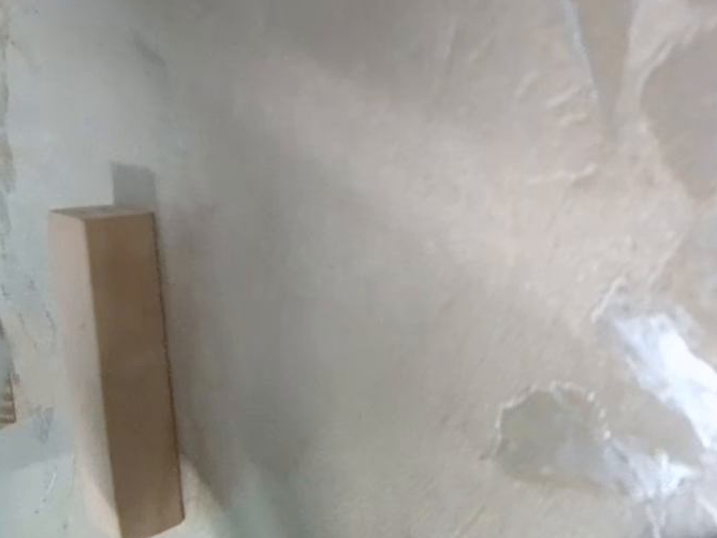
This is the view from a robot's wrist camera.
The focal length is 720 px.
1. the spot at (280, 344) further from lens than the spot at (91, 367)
No.
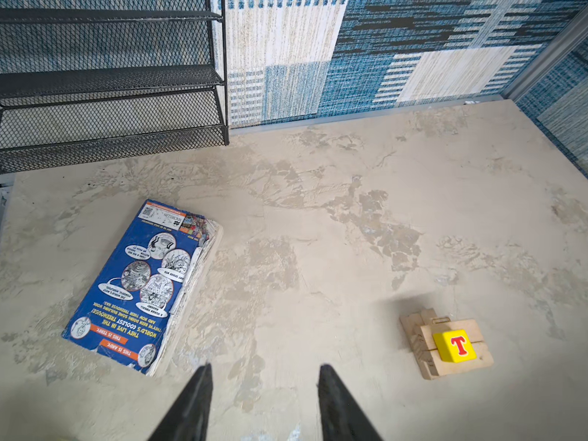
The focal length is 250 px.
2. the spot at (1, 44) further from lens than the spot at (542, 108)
No.
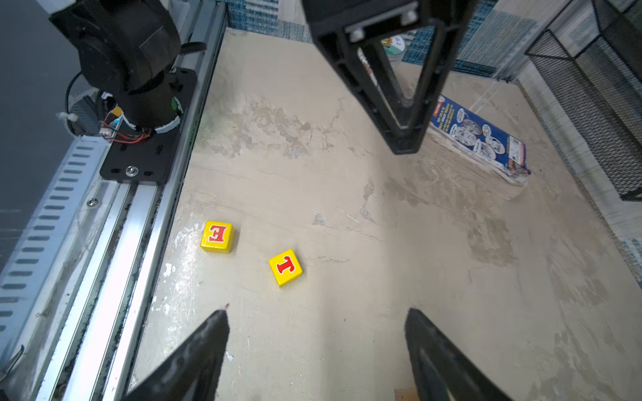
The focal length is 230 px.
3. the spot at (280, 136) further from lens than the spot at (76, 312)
Yes.
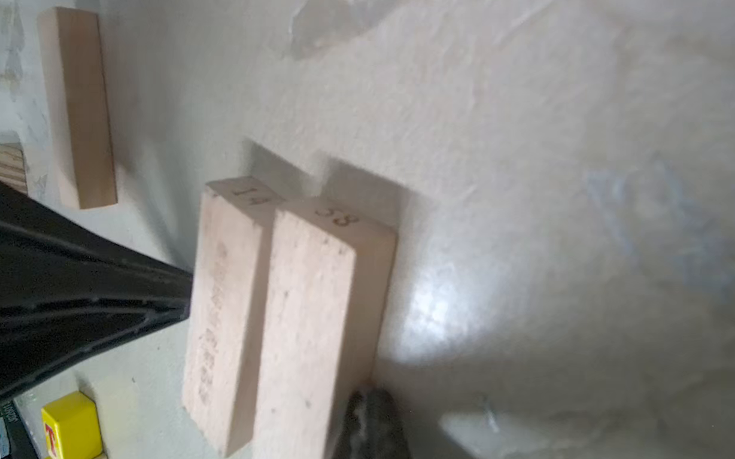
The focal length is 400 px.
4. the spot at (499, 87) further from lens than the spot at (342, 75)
No.
